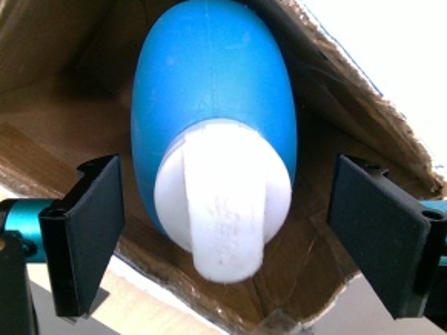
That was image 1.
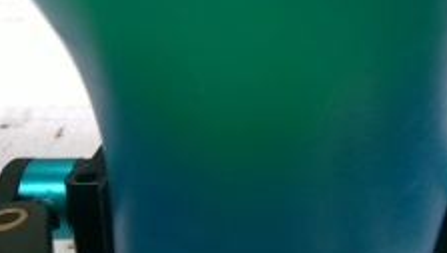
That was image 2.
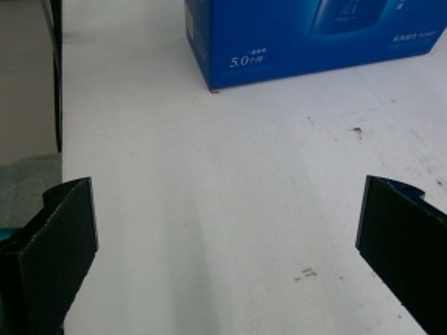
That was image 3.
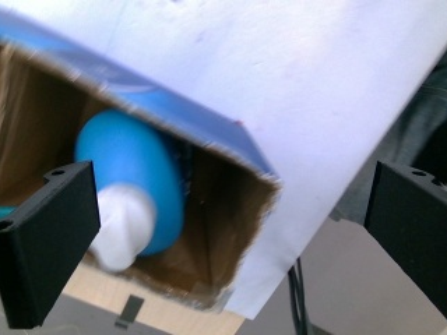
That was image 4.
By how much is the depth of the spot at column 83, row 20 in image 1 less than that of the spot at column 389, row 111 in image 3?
15.6 centimeters
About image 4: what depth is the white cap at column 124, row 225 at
approx. 12.6 centimeters
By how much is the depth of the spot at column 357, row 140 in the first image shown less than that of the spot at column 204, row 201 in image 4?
17.6 centimeters
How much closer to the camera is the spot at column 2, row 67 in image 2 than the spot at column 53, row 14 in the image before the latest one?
8.4 centimeters
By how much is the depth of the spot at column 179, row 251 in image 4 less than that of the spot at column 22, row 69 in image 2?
3.8 centimeters
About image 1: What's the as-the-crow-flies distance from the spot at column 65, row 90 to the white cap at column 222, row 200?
approx. 16.7 centimeters
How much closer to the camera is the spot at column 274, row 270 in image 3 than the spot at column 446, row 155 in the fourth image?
20.9 centimeters
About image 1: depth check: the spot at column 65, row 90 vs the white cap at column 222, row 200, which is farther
the spot at column 65, row 90
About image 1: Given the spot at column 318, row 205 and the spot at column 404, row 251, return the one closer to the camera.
the spot at column 404, row 251
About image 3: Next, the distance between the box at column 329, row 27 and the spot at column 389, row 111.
approx. 9.8 centimeters
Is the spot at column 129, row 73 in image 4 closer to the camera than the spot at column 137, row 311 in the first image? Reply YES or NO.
YES
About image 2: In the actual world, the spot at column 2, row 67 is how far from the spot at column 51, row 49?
approx. 3.1 centimeters
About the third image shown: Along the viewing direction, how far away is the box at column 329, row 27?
approx. 31.9 centimeters
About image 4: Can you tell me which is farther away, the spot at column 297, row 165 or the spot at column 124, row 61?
the spot at column 297, row 165
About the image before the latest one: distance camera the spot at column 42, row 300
approx. 6.6 centimeters
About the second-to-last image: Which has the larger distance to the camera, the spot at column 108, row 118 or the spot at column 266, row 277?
the spot at column 108, row 118
